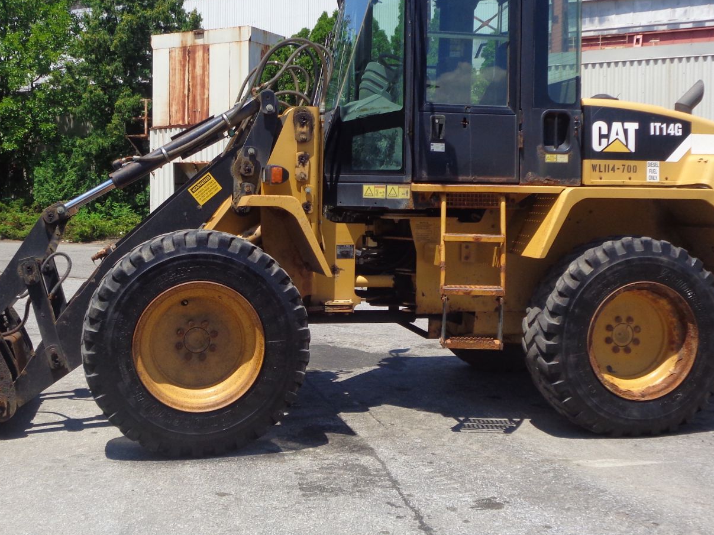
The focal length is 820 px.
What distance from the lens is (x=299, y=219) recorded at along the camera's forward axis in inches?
193

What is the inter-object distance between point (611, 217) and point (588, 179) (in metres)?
0.39

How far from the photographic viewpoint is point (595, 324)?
5.26 meters

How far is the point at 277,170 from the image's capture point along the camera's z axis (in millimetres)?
5015

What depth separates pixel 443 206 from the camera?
16.9ft

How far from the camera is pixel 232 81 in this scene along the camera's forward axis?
19307 mm

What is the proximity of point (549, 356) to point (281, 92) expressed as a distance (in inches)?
96.2

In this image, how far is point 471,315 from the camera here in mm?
5542

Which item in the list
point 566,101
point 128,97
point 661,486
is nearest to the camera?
point 661,486

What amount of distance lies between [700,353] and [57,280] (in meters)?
4.14

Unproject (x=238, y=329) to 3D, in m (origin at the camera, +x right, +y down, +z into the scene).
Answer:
(-0.69, 0.36, 4.79)

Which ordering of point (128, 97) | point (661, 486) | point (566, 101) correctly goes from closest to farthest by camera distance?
point (661, 486), point (566, 101), point (128, 97)

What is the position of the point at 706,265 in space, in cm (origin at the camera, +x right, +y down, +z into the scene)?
(241, -2, 586)

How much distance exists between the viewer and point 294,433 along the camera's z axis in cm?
519

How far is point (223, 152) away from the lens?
5.25 meters

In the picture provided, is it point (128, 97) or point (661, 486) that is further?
point (128, 97)

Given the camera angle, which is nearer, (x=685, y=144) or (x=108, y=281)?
(x=108, y=281)

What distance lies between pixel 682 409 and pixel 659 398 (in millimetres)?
160

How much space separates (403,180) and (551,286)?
44.8 inches

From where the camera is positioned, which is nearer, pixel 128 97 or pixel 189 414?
pixel 189 414

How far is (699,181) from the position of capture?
5442mm

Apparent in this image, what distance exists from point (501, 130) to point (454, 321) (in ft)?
4.39

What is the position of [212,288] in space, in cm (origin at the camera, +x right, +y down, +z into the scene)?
(-83, 12, 466)
